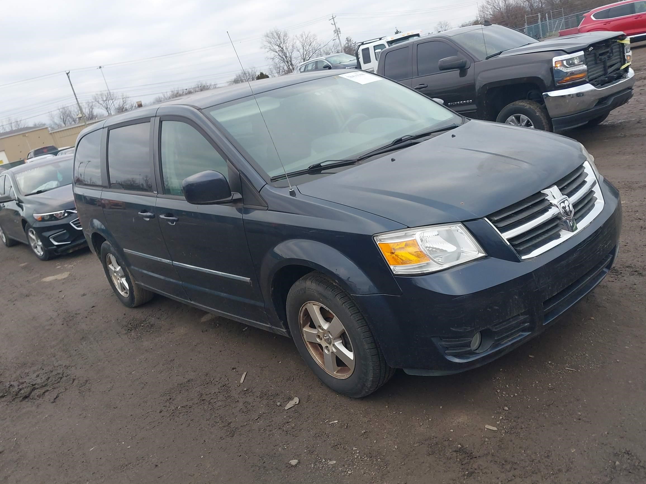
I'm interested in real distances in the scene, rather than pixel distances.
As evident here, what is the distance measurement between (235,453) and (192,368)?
134cm

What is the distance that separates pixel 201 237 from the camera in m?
3.99

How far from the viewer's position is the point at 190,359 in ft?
15.0

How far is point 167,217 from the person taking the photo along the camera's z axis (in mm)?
4275

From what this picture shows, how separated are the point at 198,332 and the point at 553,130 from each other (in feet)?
18.1

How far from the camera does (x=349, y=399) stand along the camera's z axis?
11.3 ft

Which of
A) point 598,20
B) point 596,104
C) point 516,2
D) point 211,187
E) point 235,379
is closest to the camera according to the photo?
point 211,187

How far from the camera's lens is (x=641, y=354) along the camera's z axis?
10.3 feet

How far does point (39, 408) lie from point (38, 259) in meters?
6.26

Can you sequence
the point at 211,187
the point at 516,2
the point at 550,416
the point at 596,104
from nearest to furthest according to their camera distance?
the point at 550,416 < the point at 211,187 < the point at 596,104 < the point at 516,2

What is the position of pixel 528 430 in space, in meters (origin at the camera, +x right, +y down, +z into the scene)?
(1.02, 0.94, 2.79)

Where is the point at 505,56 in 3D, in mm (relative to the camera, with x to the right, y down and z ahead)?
(2613, -2665, 7954)

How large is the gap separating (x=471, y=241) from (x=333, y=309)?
85 centimetres

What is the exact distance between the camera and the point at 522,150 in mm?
3391

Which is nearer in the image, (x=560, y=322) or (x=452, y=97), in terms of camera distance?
(x=560, y=322)

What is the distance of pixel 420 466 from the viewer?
274 cm

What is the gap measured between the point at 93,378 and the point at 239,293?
5.51 ft

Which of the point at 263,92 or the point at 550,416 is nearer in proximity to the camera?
the point at 550,416

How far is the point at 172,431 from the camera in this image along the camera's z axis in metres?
3.57

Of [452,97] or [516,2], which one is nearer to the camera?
[452,97]

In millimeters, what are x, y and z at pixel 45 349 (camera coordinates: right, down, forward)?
(-2692, 1046, 5479)

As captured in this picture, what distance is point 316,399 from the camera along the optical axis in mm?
3531

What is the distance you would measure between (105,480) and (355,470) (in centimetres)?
149
